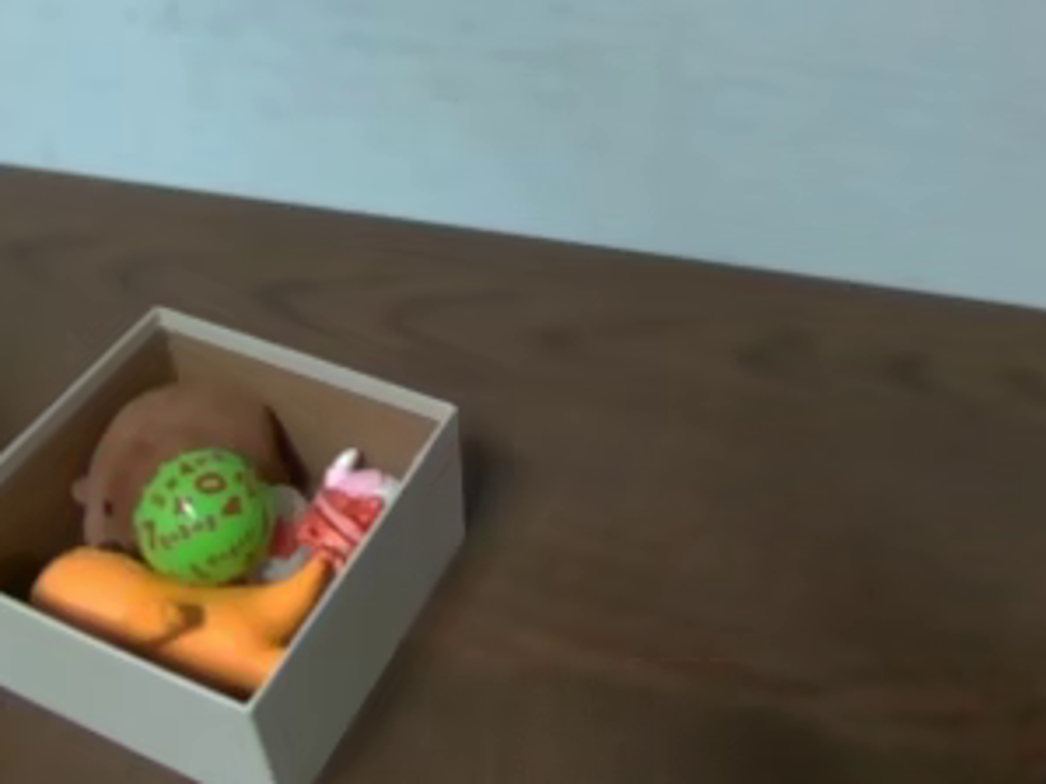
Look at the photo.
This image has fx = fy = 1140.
### what depth is the yellow-orange toy at <215, 631> at
Report lengths in cm. Digits only.
51.1

### How wide must the gripper open to fit around the green ball-like toy at <208, 502>, in cm? Digits only.
6.2

### For this image, determine the depth of the brown toy at <190, 414>. Report lengths in cm. Digits only.
58.1

### Guess how far the green ball-like toy at <208, 502> is from the lens. Report lengths in cm. Digits only.
51.8

